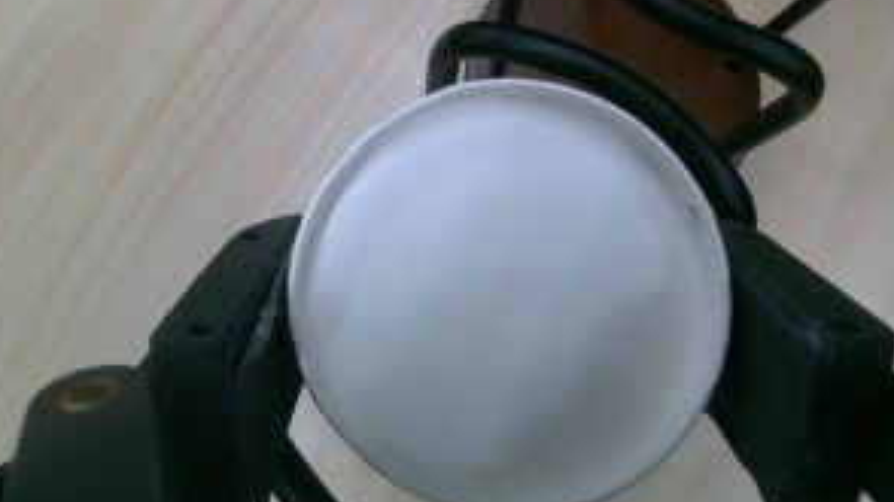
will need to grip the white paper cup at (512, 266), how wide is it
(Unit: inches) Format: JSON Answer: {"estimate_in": 2.1}
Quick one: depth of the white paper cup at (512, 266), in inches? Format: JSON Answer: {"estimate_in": 3.2}
